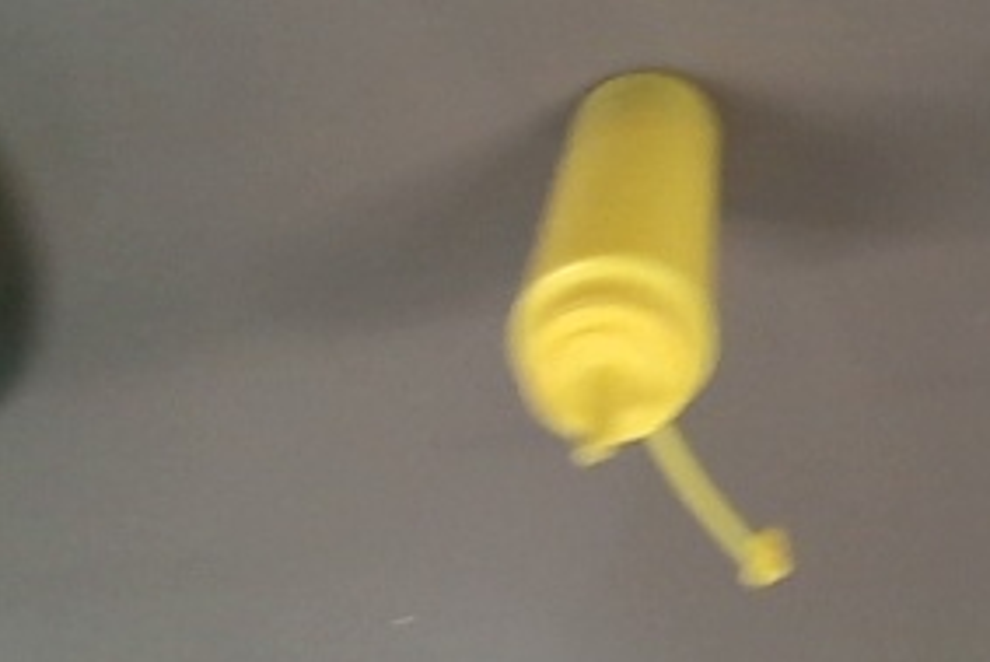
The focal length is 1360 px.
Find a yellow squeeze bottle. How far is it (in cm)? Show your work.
Position in the image: (613, 323)
Edge pixels: (514, 360), (714, 327)
Size in pixels = sqrt((714 - 514)**2 + (360 - 327)**2) = 203 px
Physical size ~ 4.8 cm
Distance = focal length * physical size / size in pixels = 1360 * 4.8 / 203 = 32.2 cm
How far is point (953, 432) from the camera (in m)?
0.494
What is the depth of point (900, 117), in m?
0.429
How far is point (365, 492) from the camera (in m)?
0.522
